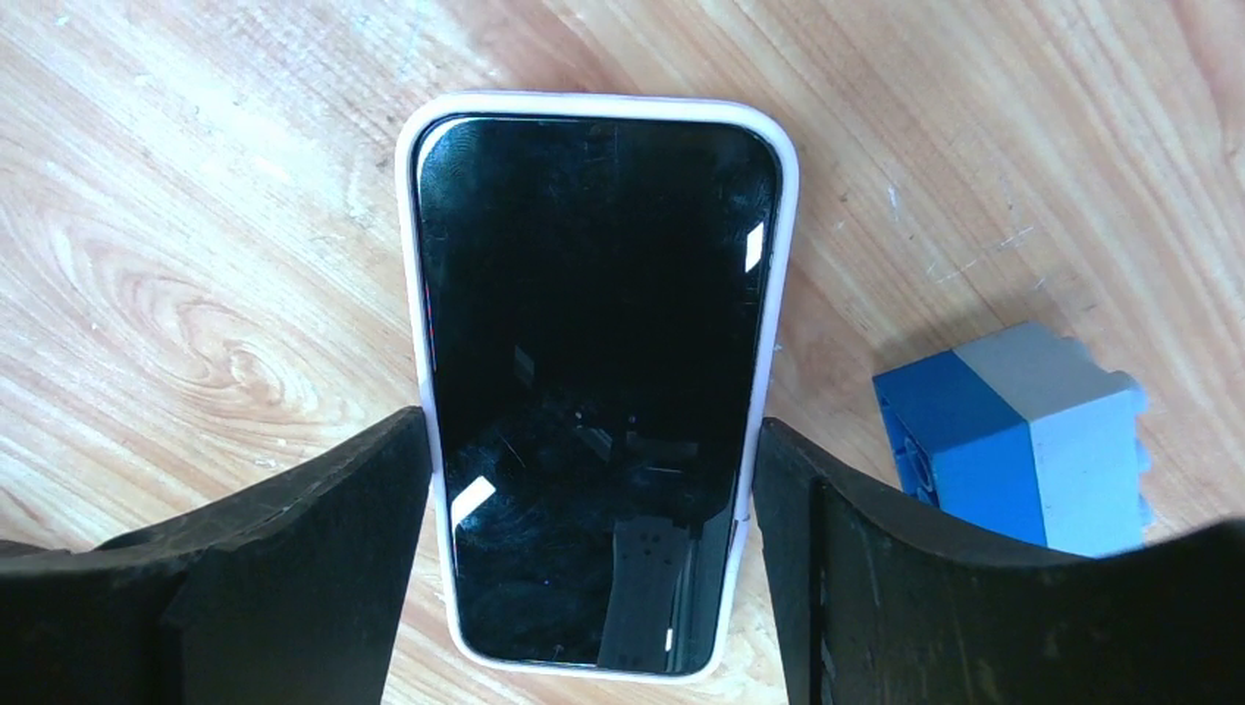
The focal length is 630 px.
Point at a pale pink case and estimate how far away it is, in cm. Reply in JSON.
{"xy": [595, 369], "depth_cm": 13.1}
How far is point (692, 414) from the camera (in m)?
0.13
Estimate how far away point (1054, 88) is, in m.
0.12
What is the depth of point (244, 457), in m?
0.16
